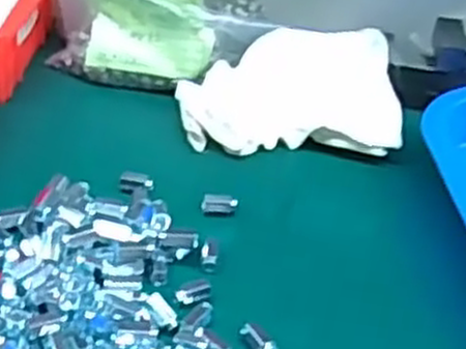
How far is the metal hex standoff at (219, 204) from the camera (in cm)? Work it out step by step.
Endpoints: (201, 203), (237, 205)
Actual span: about 2.4 cm
Span in the image = sqrt((237 - 201)^2 + (205 - 203)^2) = 36 px
Focal length: about 830 px
Distance = focal length * actual span / span in the image = 830 * 2.4 / 36 = 55.3 cm
